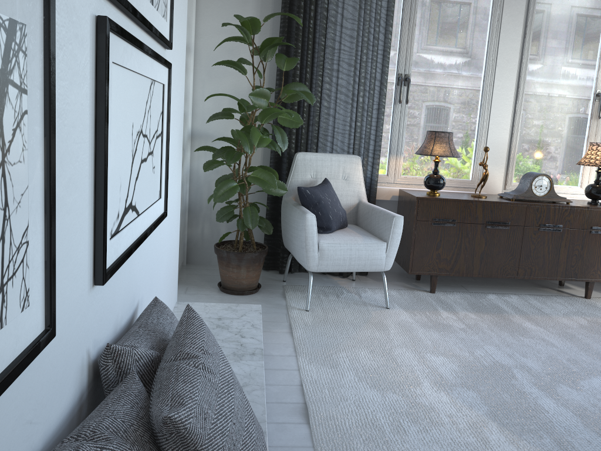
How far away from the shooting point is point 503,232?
3.20 m

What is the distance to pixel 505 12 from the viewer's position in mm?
3486

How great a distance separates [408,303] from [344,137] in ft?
3.68

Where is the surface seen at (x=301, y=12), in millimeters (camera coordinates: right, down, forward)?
(9, -1188, 3220)

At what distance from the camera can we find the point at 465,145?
11.9ft

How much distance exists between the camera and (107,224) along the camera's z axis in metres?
1.04

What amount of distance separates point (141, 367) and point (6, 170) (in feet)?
2.04

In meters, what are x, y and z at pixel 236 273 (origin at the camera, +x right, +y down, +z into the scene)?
(-0.36, 0.39, 2.95)

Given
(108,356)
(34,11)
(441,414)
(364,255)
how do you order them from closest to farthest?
(34,11)
(108,356)
(441,414)
(364,255)

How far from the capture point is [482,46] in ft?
11.6

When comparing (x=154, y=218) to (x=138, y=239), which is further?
(x=154, y=218)

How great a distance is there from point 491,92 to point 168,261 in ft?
8.43

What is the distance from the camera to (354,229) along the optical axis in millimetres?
3072

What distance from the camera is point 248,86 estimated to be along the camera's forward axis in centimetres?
341

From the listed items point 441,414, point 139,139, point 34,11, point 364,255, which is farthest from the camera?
point 364,255

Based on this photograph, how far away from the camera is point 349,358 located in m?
2.25

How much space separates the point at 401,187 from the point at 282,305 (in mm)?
1269

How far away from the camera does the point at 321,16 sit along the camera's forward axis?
3.25 metres

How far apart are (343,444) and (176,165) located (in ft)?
4.03

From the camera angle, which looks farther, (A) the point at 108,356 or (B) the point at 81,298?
(A) the point at 108,356

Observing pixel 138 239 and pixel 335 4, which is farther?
pixel 335 4

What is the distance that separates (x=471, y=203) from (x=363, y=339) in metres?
1.20

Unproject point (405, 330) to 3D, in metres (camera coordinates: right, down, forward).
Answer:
(0.53, 0.63, 2.59)
